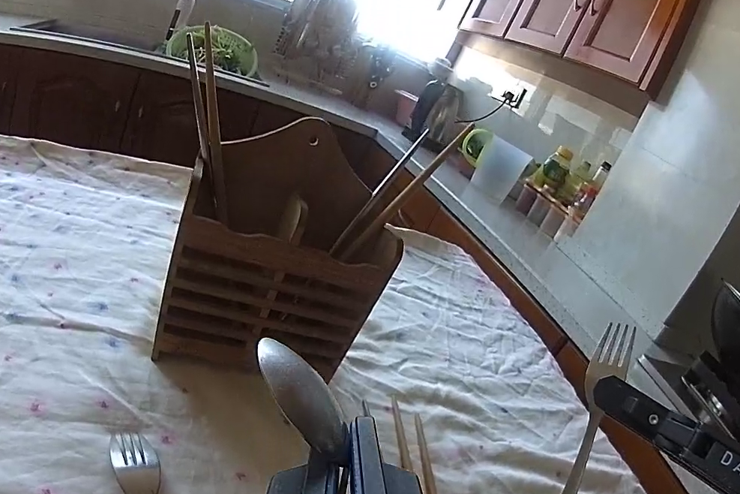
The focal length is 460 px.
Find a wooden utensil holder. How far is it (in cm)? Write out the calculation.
Pixel: (233, 290)
Edge pixels: (171, 258), (369, 313)
Apparent span = √((369 − 171)² + (313 − 258)²) = 205 px
Actual span ≈ 14.1 cm
Distance = focal length × actual span ÷ apparent span = 460 × 14.1 ÷ 205 = 31.6 cm
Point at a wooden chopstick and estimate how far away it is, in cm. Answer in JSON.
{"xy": [379, 221], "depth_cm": 32.8}
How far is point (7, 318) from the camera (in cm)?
27.2
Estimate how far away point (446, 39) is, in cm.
183.7
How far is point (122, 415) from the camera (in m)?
0.26
